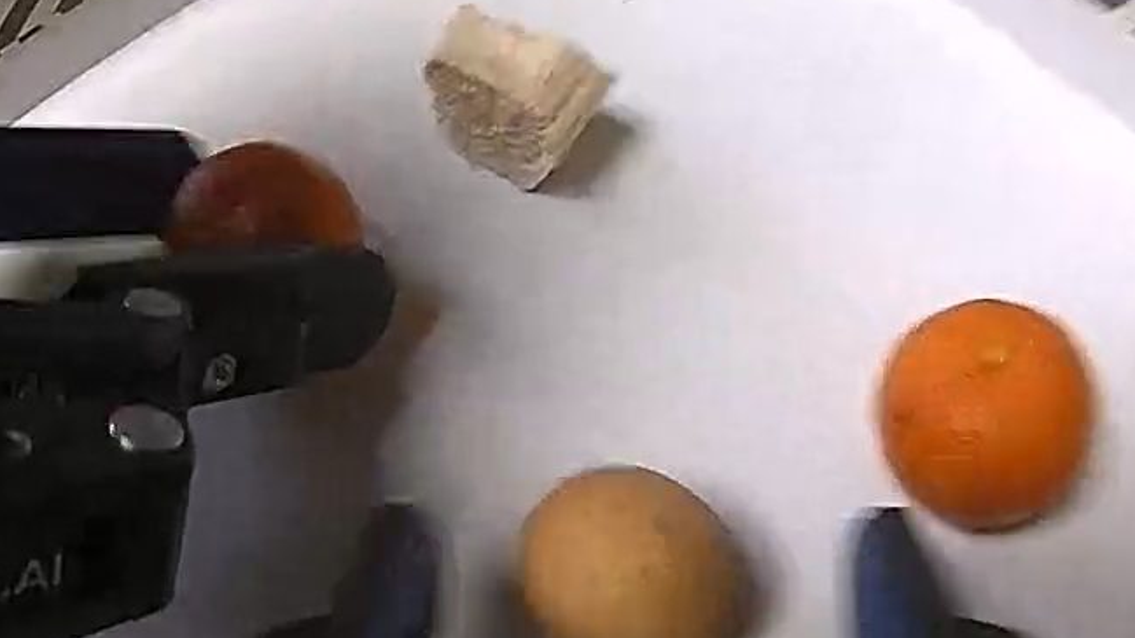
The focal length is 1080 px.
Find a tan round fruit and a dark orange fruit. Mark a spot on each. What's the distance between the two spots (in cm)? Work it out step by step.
Tan round fruit: pixel (632, 568), depth ≈ 12.4 cm
Dark orange fruit: pixel (263, 200), depth ≈ 15.5 cm
Gap across the image ≈ 7.2 cm
Depth gap = 15.5 - 12.4 = 3.1 cm
Total distance = sqrt(gap across the image^2 + depth gap^2) = sqrt(7.2^2 + 3.1^2) = 7.8 cm
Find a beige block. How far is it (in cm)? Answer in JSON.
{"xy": [516, 93], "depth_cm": 16.9}
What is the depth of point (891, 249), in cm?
17.1
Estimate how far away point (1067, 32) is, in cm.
18.3
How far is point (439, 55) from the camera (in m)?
0.18
